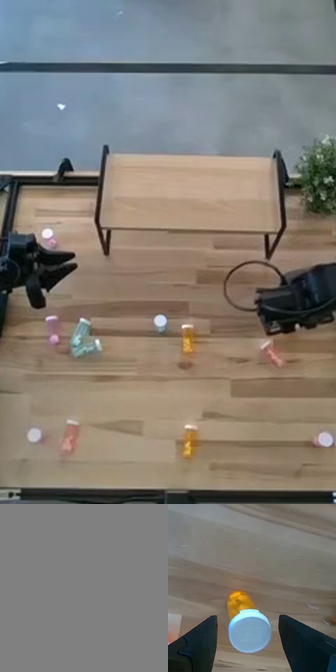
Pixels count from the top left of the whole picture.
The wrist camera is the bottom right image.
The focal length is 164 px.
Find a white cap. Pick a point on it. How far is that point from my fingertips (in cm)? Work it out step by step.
Where the fingertips would meet: pixel (251, 621), depth ≈ 10.9 cm
White cap: pixel (247, 629), depth ≈ 9.6 cm
Ahead = object depth - fingertip depth = 9.6 - 10.9 = -1.3 cm
Right of the fingertips ≈ -0.3 cm
Down from the fingertips ≈ 0.2 cm
Distance = √(ahead² + right² + down²) = √((-1.3)² + (-0.3)² + 0.2²) = 1.3 cm
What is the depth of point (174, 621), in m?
0.16
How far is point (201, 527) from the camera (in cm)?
13.7
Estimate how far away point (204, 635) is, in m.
0.07
